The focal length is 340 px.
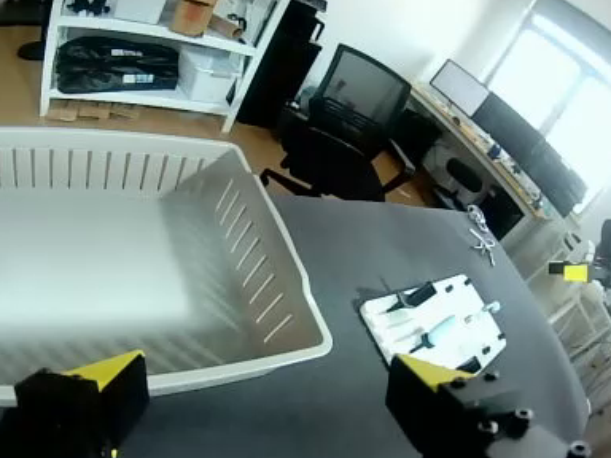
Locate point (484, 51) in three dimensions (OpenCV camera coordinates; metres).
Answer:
(1.828, -1.739, 2.644)

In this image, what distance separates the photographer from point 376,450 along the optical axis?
10.42 inches

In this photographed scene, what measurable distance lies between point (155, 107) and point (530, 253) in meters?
2.976

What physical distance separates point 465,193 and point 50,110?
2.896 metres

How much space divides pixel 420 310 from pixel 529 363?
0.331 meters

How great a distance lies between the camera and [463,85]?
254.8 centimetres

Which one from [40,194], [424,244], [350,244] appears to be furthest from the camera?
[424,244]

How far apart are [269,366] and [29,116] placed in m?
1.882

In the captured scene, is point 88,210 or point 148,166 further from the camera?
point 148,166

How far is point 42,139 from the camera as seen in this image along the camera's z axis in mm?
222

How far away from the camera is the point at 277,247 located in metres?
0.284

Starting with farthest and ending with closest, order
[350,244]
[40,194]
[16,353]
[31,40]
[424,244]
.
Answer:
[31,40]
[424,244]
[350,244]
[40,194]
[16,353]

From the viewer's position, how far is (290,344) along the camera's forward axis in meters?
0.259

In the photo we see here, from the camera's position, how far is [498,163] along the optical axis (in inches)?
86.40

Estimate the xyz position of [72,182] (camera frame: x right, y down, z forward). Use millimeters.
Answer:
(-229, -48, 271)

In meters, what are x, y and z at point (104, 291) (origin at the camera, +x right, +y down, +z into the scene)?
(-0.169, 0.054, 0.243)

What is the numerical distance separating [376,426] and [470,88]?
117.44 inches

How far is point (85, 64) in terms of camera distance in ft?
4.201

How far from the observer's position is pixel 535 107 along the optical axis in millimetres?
2397

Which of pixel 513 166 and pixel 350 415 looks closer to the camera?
pixel 350 415

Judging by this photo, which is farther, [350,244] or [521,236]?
[521,236]

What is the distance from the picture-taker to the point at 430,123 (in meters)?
2.847

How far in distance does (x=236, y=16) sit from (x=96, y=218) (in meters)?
1.909
